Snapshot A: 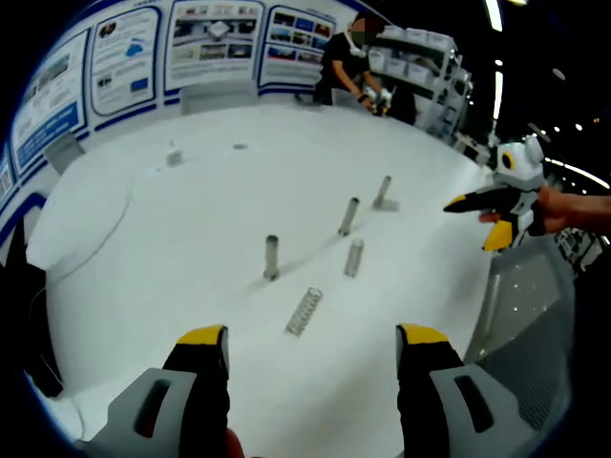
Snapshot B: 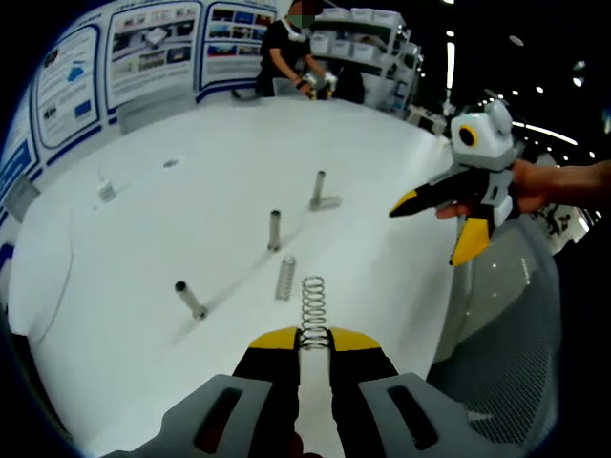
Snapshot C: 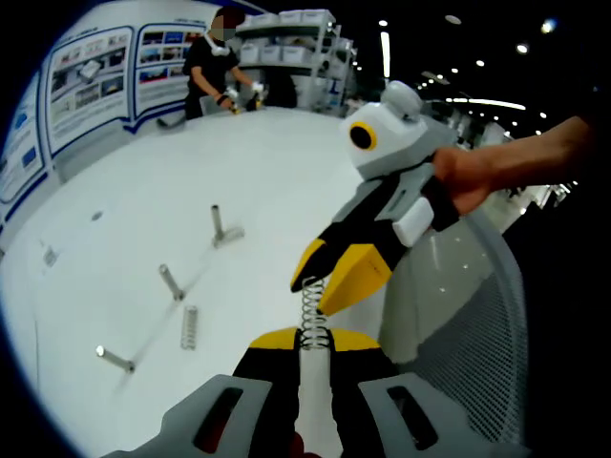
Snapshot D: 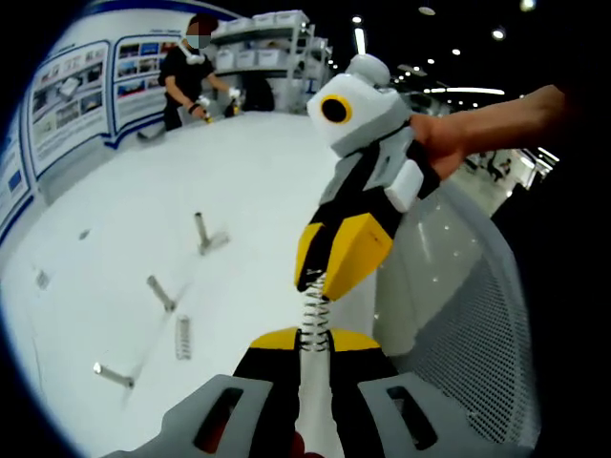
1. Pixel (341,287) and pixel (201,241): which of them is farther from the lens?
pixel (201,241)
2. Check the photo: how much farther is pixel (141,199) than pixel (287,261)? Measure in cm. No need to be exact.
7
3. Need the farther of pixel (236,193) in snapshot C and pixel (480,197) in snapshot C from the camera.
pixel (236,193) in snapshot C
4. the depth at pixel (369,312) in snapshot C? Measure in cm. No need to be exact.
24
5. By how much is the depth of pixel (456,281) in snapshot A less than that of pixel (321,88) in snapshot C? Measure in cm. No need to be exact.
205
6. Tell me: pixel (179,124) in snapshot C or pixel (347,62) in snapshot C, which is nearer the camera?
pixel (179,124) in snapshot C
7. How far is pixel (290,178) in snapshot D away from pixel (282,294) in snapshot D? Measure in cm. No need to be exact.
33
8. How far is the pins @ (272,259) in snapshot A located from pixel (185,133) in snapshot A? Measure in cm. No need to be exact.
61
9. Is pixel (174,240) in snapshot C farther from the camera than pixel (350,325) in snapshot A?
yes
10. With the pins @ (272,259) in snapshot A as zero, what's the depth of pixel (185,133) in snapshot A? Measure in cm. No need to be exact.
33
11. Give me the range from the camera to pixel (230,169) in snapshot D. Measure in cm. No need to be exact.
51
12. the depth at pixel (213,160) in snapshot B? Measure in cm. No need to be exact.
40
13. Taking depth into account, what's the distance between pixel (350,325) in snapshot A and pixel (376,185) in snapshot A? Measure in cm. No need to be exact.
32
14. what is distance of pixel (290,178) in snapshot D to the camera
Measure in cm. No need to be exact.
49
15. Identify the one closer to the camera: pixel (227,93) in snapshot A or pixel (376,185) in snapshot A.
pixel (376,185) in snapshot A
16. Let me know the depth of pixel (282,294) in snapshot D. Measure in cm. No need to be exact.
25
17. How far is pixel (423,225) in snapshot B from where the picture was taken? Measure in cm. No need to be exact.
34
